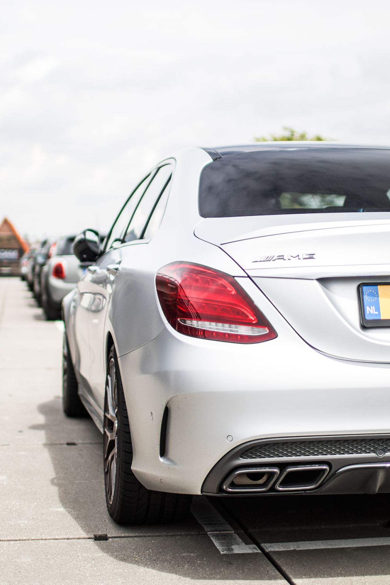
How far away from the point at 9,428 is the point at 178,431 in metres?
3.18

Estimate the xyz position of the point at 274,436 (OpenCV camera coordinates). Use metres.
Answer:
(0.27, 0.50, 2.73)

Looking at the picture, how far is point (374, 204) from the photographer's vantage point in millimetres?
3238

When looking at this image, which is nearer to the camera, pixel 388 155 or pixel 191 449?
pixel 191 449

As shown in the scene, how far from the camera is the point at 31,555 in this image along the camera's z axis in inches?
131

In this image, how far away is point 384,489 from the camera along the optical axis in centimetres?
285

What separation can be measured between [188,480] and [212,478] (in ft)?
0.35

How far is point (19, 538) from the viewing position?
3530mm

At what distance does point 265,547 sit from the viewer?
338 cm

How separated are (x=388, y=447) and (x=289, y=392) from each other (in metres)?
0.41

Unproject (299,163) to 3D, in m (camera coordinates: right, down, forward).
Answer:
(0.48, -0.59, 3.60)

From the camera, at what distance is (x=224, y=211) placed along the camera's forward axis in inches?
126

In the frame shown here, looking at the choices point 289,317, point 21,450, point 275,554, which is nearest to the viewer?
point 289,317

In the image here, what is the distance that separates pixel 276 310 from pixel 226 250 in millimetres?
296

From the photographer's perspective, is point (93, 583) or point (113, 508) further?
point (113, 508)

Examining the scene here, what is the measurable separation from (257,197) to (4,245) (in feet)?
194

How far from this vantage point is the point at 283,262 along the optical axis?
2.76 m

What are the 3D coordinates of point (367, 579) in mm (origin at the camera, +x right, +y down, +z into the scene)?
(657, 1096, 3044)

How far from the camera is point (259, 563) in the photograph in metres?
3.21

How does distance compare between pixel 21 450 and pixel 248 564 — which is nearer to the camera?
pixel 248 564

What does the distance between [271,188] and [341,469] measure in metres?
1.23

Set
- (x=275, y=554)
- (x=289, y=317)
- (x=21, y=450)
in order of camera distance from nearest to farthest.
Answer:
1. (x=289, y=317)
2. (x=275, y=554)
3. (x=21, y=450)

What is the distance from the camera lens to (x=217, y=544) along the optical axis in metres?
3.43
